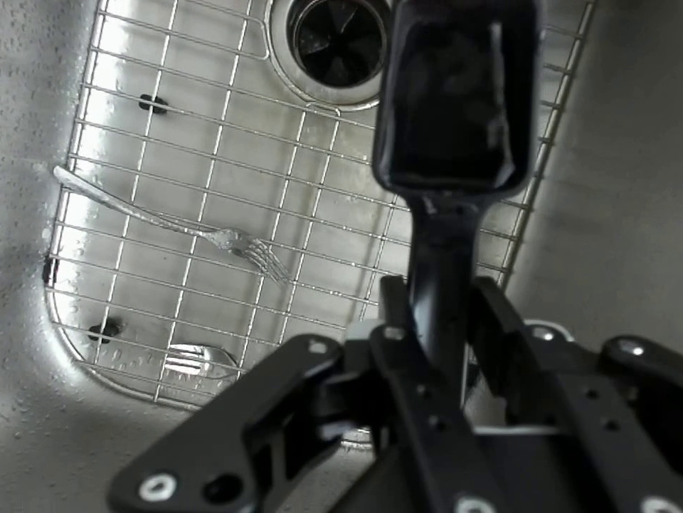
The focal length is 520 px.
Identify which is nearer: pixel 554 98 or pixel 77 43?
pixel 77 43

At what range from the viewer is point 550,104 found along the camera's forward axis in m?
0.422

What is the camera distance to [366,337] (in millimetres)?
135

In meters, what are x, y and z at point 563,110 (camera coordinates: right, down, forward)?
(0.180, -0.118, 0.424)

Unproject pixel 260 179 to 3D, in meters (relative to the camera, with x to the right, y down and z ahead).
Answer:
(-0.066, -0.062, 0.420)

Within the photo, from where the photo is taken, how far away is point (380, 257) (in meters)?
0.434

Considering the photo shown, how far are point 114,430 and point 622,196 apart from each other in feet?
1.311

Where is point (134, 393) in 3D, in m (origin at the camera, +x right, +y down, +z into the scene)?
(-0.172, 0.114, 0.434)

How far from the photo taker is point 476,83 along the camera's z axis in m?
0.149

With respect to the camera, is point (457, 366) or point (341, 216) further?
point (341, 216)

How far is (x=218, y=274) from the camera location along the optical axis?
0.430m

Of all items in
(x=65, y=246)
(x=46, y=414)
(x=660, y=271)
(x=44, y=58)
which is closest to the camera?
(x=660, y=271)

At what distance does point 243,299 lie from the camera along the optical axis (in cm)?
43.6

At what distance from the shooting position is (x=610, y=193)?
0.343m

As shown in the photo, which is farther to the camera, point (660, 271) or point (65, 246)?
point (65, 246)

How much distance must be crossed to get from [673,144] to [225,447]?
0.999 ft

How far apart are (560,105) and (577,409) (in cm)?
38.8

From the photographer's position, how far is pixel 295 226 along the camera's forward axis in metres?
0.427

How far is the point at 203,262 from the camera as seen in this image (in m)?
0.428

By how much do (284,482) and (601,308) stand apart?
0.926 feet

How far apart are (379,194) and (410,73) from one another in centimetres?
27.8

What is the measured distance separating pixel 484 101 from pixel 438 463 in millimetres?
107

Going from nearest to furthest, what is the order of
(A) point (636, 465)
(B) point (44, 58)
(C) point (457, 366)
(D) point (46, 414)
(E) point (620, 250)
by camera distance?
(A) point (636, 465)
(C) point (457, 366)
(E) point (620, 250)
(B) point (44, 58)
(D) point (46, 414)
